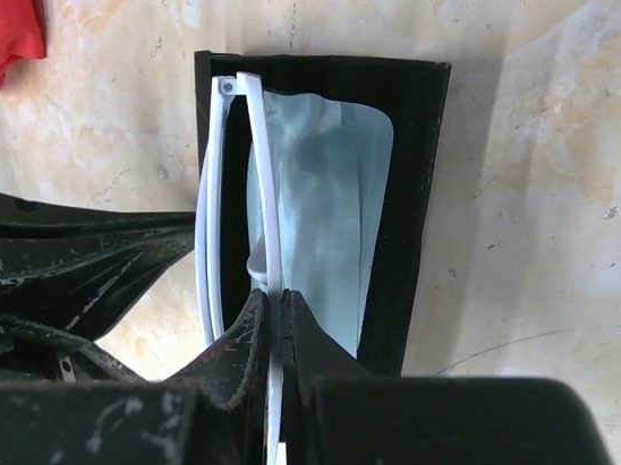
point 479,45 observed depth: 13.4 cm
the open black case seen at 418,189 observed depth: 15.4 cm
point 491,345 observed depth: 15.6 cm
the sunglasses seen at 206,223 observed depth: 13.7 cm
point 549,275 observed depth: 13.9 cm
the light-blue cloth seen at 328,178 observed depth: 16.9 cm
